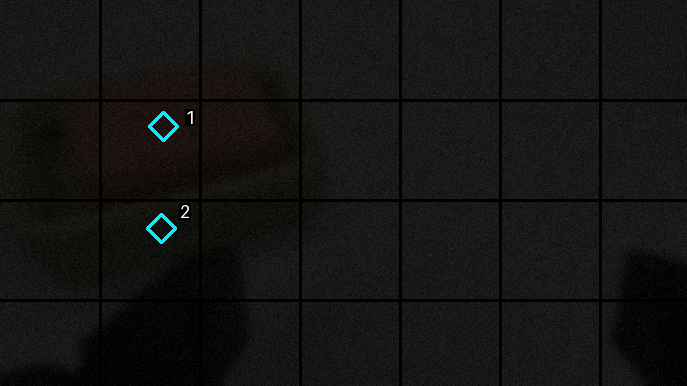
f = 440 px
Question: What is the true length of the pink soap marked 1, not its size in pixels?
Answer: 2.9 in

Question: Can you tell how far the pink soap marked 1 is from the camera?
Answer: 6.6 in

